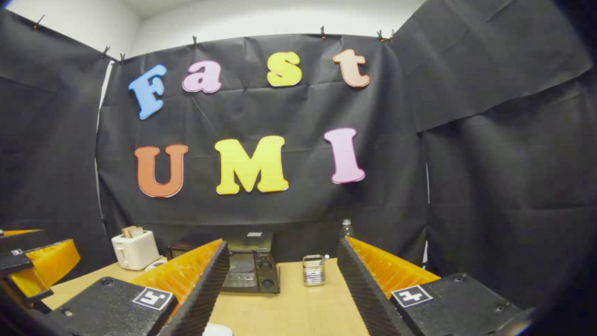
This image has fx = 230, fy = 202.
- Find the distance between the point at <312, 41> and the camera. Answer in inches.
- 49.6in
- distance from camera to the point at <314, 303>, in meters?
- 0.556m
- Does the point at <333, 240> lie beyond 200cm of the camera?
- No
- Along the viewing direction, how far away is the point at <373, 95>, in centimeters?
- 119.5cm
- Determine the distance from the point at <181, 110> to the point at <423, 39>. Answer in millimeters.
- 1462mm
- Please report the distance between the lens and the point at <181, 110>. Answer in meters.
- 1.078m
